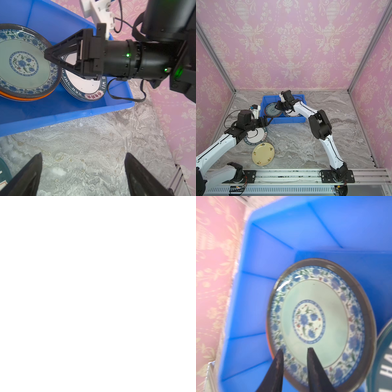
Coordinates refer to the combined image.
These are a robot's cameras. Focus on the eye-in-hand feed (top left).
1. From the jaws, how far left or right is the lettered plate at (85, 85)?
11 millimetres to the right or so.
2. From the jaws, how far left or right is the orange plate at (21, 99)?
106 millimetres to the left or so.
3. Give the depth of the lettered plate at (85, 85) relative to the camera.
Depth: 331 millimetres.
